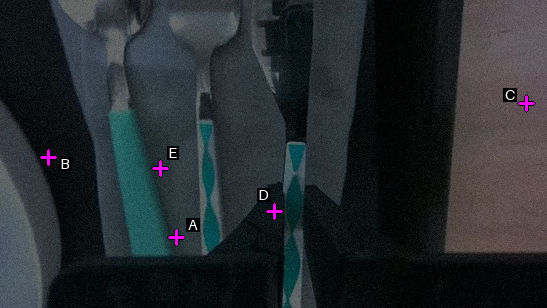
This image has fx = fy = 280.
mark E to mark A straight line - 1.5 inches
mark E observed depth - 5.3 inches
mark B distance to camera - 5.9 inches
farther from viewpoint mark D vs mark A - mark A
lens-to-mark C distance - 4.3 inches
